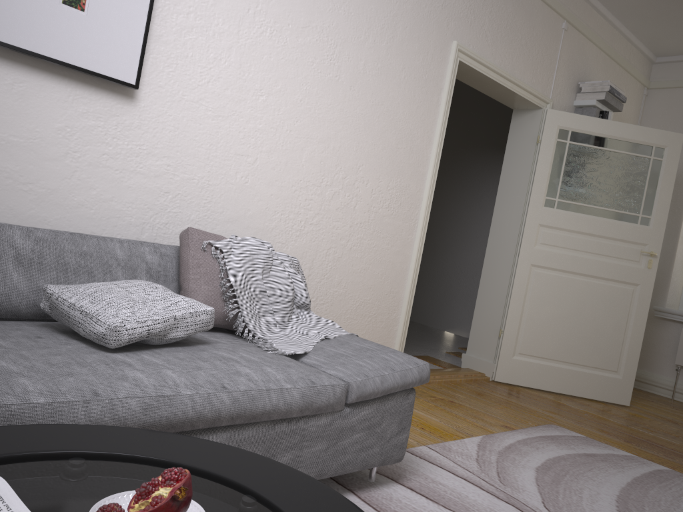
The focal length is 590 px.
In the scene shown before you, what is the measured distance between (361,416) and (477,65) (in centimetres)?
279

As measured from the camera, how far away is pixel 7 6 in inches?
81.5

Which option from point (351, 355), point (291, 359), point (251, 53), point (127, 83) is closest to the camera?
point (291, 359)

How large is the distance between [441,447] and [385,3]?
7.95ft

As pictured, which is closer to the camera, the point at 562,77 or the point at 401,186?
the point at 401,186

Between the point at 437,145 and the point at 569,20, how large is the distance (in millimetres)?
1829

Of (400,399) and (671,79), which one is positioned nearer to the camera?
(400,399)

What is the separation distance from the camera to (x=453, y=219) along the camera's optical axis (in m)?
7.42

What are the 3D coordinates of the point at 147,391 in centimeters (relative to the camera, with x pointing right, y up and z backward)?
(-56, -34, -151)

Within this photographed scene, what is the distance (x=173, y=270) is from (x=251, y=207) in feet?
2.30

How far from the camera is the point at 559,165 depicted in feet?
15.1

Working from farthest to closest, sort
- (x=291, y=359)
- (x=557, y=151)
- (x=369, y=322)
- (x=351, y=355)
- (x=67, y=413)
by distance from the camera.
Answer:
(x=557, y=151) > (x=369, y=322) > (x=351, y=355) > (x=291, y=359) > (x=67, y=413)

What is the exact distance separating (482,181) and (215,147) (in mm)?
4910

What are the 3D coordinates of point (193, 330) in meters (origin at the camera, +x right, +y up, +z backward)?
(-0.56, -0.24, -1.93)

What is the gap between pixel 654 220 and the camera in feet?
15.0

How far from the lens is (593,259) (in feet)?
15.1

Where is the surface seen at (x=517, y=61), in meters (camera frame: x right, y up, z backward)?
(1.11, 1.42, -4.30)

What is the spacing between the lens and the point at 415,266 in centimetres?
382

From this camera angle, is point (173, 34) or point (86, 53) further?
point (173, 34)

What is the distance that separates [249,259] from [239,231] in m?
0.54

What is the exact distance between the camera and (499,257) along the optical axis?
4.75 metres

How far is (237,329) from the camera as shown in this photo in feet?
7.43

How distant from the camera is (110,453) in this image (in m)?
1.08
